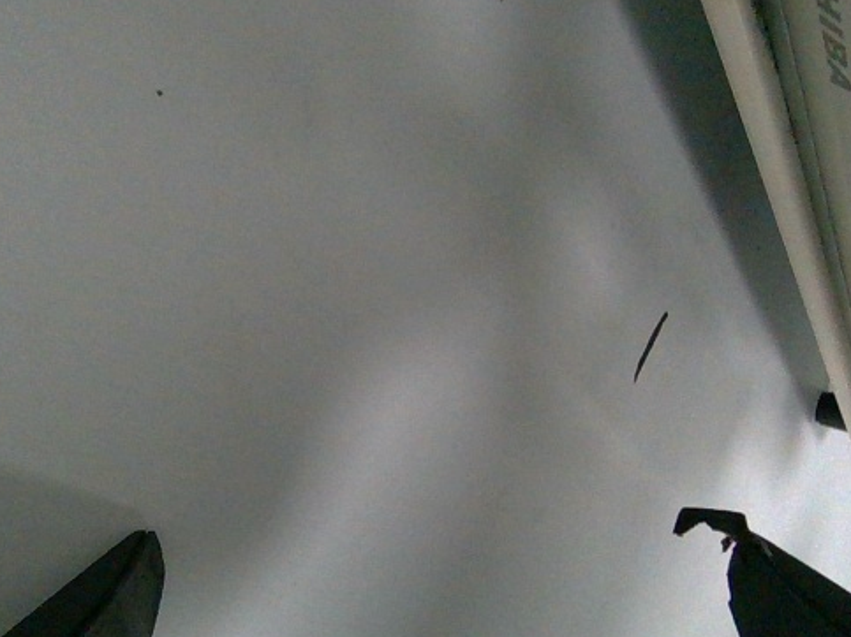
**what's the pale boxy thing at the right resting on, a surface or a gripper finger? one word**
surface

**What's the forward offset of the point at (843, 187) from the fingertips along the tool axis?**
75 millimeters

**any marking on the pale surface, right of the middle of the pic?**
Yes, there's a short, dark, slanted line on it.

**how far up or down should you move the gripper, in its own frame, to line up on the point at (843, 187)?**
32 millimeters up

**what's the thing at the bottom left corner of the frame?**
dark gripper fingertip

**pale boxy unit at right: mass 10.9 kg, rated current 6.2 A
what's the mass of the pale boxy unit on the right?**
Its mass is 10.9 kg.

